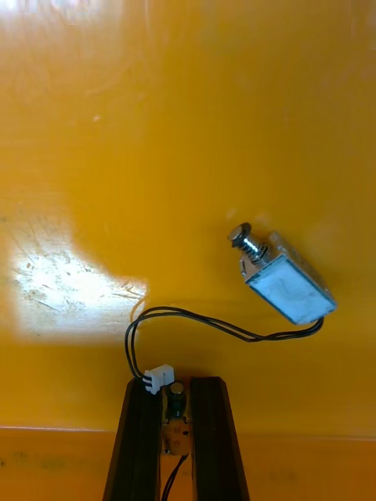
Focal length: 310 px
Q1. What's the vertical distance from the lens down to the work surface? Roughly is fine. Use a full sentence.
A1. The camera is 0.06 m above the work surface.

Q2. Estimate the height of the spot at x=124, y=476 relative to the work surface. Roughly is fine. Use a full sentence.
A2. The spot at x=124, y=476 is 0.03 m above the work surface.

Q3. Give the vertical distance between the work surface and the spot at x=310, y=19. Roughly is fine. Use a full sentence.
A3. Relative to the work surface, the height of the spot at x=310, y=19 is 0.00 m.

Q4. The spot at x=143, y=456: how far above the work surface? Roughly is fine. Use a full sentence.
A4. The spot at x=143, y=456 is 0.03 m above the work surface.

